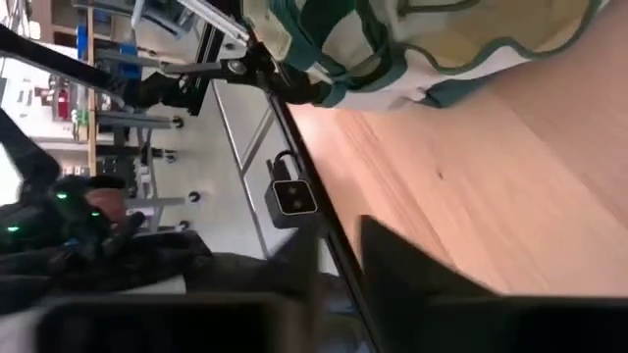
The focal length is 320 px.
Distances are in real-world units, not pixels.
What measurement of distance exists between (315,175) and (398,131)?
127 millimetres

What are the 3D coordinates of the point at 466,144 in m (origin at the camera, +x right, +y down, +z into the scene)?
(0.108, -0.021, 0.223)

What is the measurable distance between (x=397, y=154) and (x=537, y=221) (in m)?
0.113

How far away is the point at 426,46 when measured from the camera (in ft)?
0.488

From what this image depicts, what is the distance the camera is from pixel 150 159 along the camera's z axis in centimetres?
375.6

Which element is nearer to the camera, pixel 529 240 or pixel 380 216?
pixel 529 240

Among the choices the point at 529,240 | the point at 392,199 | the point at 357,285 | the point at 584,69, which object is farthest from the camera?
the point at 357,285

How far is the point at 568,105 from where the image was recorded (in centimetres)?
17.6

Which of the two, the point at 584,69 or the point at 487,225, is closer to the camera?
the point at 584,69

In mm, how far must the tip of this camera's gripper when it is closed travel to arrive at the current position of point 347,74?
91

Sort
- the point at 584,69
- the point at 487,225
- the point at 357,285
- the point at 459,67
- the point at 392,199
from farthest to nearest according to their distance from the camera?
the point at 357,285 > the point at 392,199 > the point at 487,225 > the point at 584,69 > the point at 459,67

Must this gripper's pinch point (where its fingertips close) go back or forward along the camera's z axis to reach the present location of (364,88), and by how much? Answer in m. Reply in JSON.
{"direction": "forward", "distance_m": 0.067}

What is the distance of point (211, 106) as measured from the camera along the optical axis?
10.531 ft

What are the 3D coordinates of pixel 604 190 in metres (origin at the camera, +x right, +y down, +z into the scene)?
(0.151, 0.009, 0.163)

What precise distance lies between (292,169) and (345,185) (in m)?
0.083

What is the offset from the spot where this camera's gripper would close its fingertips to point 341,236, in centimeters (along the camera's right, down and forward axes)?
(2.0, 4.7, 22.2)

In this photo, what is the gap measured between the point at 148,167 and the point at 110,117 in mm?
713

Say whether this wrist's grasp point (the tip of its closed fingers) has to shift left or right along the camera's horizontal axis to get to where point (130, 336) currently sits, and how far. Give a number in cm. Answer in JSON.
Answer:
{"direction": "left", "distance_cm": 3.0}

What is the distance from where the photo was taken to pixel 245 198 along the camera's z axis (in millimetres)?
2533

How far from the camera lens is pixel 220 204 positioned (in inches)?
118.59

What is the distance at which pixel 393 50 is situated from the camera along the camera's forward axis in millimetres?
155

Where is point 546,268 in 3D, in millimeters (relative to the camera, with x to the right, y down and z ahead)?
(136, 55, 184)

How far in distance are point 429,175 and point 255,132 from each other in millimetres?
2229

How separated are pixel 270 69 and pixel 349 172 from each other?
6.37 inches

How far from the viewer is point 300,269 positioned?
6.7 centimetres

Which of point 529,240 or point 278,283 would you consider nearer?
point 278,283

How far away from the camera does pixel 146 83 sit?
662mm
